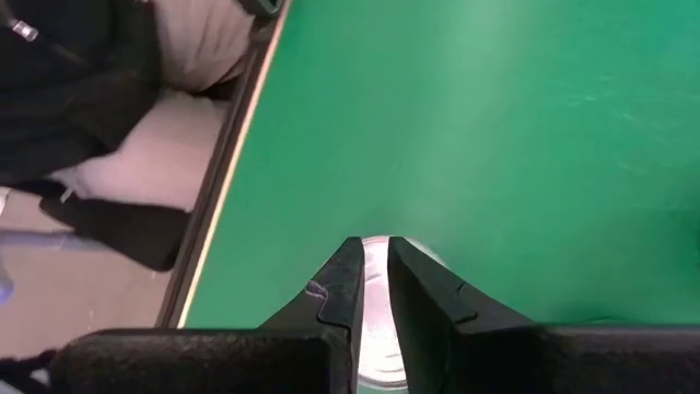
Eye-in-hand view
Depth estimate for the silver can at pixel (377, 350), please.
A. 12.1 cm
B. 20.6 cm
B. 20.6 cm
Give the vertical distance between the gripper's pointing direction and the silver can at pixel (377, 350) in the hand-mounted camera view.
A. 10.2 cm up
B. 10.2 cm down
B. 10.2 cm down
